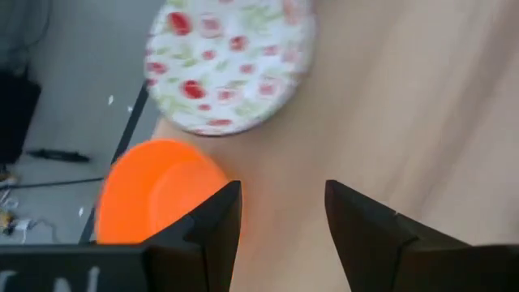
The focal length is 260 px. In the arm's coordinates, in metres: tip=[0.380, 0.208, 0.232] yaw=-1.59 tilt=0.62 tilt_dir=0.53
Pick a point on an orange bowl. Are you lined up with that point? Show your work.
Orange bowl: pixel (165, 178)
Where the gripper would land if lowered straight down: (337, 194)
Offset right in the image ≈ -0.132 m
Offset up in the image ≈ 0.014 m
Image right, in the arm's axes = (cos(yaw), sin(yaw)) = (cos(-1.59), sin(-1.59)) = (-0.019, -1.000)
Image up, in the arm's axes = (-sin(yaw), cos(yaw)) = (1.000, -0.019)
Move = offset right × image right + offset up × image up = -0.132 × (-0.019, -1.000) + 0.014 × (1.000, -0.019) = (0.017, 0.132) m
Goal = tip + move = (0.380, 0.208) + (0.017, 0.132) = (0.397, 0.340) m
Distance to move = √(0.017² + 0.132²) = 0.133 m
Lined up (within 0.02 m)? 0.133 ≥ 0.02, so no
